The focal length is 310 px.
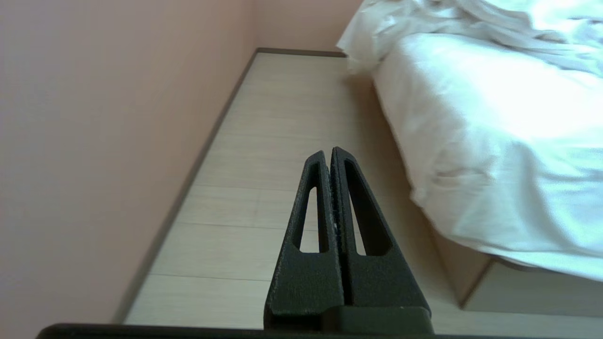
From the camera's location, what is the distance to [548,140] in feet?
1.57

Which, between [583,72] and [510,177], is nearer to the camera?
[510,177]

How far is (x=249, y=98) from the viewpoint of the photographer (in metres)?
1.79

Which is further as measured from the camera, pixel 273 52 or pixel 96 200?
pixel 273 52

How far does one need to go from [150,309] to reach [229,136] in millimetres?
847

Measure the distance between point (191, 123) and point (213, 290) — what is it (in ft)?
2.04

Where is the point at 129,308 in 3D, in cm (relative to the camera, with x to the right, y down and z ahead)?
(-43.3, 34.1, 76.7)

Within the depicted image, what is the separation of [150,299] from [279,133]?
3.035 ft

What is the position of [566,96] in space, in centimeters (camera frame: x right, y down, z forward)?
(47.7, -13.9, 54.8)

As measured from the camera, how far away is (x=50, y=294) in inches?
20.74

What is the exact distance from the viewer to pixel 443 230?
2.047 ft

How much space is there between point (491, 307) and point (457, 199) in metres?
0.44

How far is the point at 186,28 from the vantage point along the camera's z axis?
105.0cm

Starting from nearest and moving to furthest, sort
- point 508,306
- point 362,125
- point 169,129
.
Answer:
1. point 508,306
2. point 169,129
3. point 362,125

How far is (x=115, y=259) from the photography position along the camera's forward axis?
71.5cm

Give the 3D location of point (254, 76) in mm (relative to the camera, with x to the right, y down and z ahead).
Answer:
(-321, -661, 2089)

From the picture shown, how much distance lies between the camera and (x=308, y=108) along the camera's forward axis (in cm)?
173.0

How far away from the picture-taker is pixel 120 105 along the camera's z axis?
2.315 ft

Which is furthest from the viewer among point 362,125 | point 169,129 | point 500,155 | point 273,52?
point 273,52

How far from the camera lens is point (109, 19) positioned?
0.65 metres

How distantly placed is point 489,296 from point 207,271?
748 mm

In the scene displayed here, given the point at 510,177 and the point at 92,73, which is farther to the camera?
the point at 92,73

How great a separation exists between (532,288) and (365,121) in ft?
3.56
